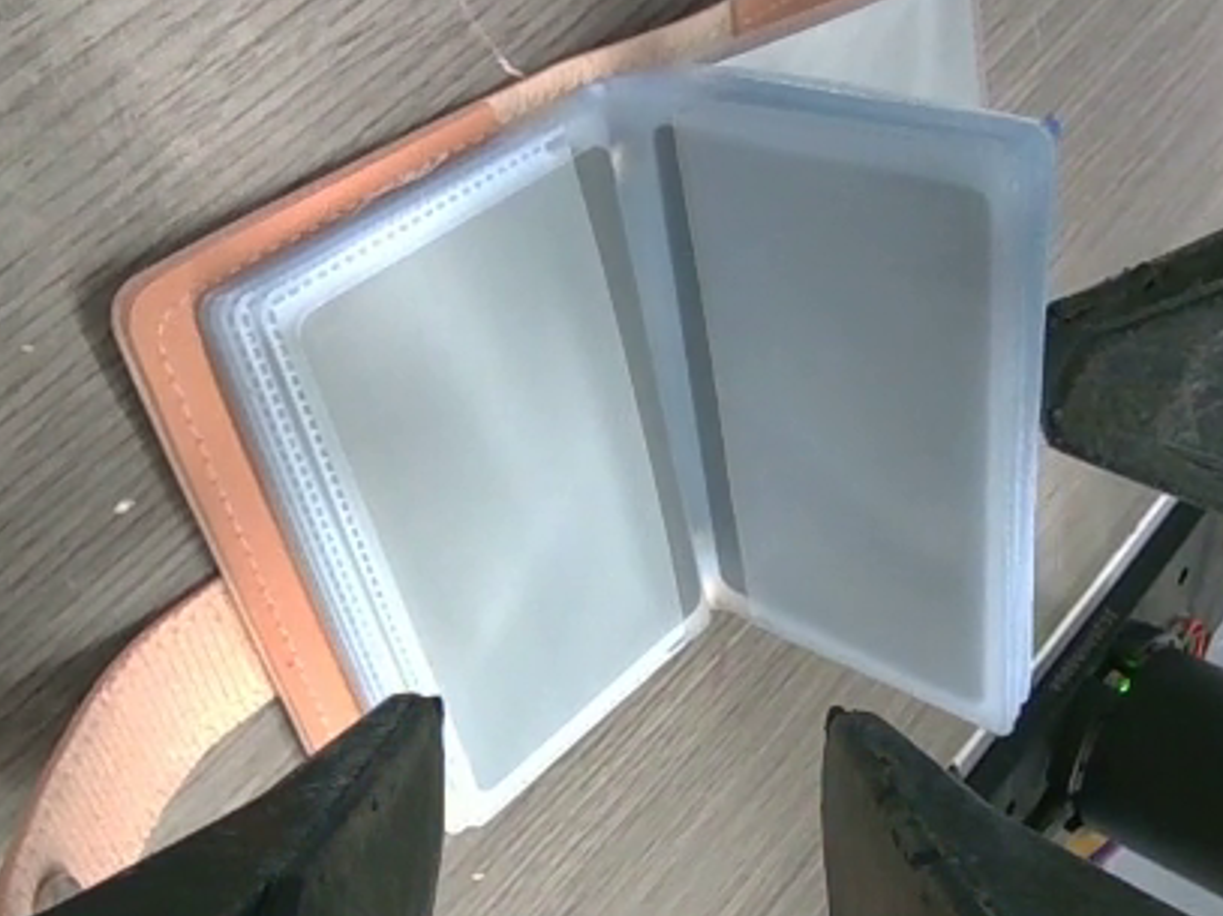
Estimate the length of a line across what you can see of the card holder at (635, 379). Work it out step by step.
Physical span ≈ 9.6 cm
Edge pixels: (270, 502), (1039, 360)
Apparent span = √((1039 − 270)² + (502 − 360)²) = 782 px
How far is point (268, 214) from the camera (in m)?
0.15
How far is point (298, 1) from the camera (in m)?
0.15
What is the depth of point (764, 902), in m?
0.31
